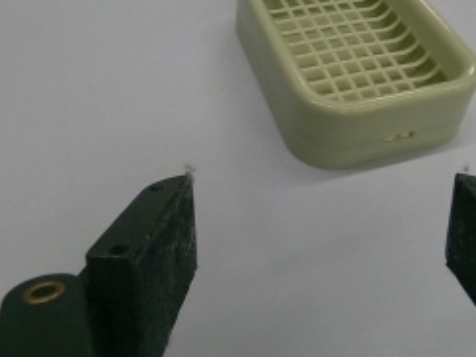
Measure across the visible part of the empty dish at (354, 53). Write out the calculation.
Physical span ~ 9.0 cm
Opposite edges: (262, 89), (436, 12)
Span in the image = sqrt((436 - 262)**2 + (89 - 12)**2) = 190 px
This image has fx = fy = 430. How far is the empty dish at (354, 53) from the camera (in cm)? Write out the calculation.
Distance from the camera = focal length * physical span / span in the image = 430 * 9.0 / 190 = 20.4 cm
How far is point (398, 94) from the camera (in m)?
0.17
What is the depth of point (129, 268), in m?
0.07
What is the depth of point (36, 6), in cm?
24.3
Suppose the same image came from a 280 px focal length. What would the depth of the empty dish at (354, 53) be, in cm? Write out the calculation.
Distance from the camera = focal length * physical span / span in the image = 280 * 9.0 / 190 = 13.3 cm
